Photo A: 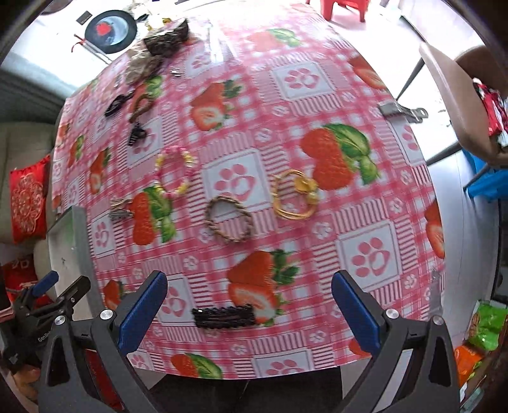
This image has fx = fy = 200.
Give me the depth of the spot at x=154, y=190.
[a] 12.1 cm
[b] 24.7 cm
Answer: [b] 24.7 cm
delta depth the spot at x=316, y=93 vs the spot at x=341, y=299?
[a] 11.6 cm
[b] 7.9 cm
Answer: [a] 11.6 cm
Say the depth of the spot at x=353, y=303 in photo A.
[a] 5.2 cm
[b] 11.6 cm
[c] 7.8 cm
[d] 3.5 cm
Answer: [c] 7.8 cm
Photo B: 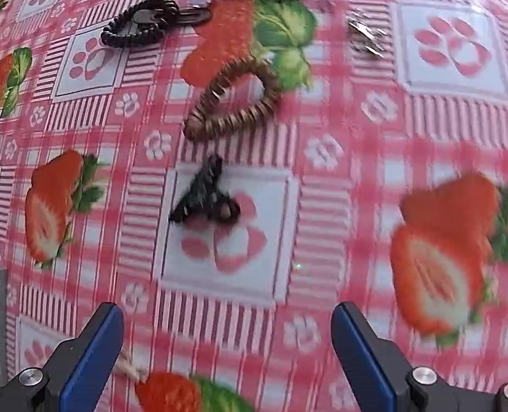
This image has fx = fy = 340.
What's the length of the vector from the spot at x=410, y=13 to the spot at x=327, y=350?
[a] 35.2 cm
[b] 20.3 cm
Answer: [b] 20.3 cm
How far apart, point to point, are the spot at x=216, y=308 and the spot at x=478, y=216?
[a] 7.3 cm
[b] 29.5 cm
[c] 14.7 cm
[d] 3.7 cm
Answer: [c] 14.7 cm
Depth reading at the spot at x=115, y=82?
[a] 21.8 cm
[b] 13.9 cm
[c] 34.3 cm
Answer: [a] 21.8 cm
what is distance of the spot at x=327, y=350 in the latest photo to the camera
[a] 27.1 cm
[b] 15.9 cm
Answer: [b] 15.9 cm
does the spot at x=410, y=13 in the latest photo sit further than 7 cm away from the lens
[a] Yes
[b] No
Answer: [a] Yes
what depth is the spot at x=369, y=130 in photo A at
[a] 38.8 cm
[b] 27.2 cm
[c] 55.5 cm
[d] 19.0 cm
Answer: [d] 19.0 cm
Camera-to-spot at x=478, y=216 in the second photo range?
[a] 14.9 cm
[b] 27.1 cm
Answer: [a] 14.9 cm
